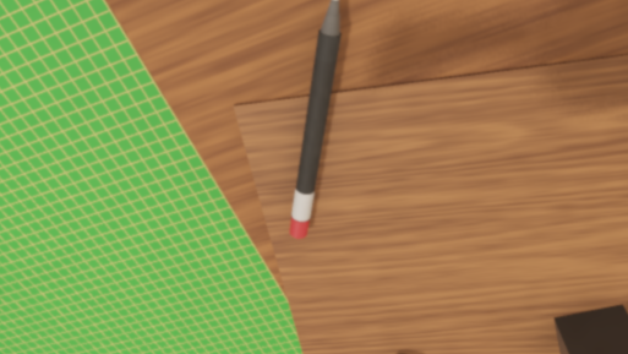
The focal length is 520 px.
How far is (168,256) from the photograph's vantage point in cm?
112.8

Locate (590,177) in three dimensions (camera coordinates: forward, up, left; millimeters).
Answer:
(233, 0, -125)

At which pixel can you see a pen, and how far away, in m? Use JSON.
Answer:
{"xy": [316, 118], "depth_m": 0.213}

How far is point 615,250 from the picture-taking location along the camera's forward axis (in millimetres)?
258

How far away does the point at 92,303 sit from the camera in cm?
122.5

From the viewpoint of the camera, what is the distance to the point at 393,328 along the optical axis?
299mm

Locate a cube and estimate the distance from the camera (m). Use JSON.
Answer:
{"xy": [604, 348], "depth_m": 0.263}

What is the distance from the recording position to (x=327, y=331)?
0.302m

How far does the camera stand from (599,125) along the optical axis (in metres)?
0.218

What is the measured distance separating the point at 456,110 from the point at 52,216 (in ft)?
3.450

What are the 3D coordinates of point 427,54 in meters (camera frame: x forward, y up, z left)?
(0.206, 0.049, -0.045)

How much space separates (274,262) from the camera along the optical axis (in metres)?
0.276

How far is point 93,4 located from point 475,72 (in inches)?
30.38

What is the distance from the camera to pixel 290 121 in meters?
0.224
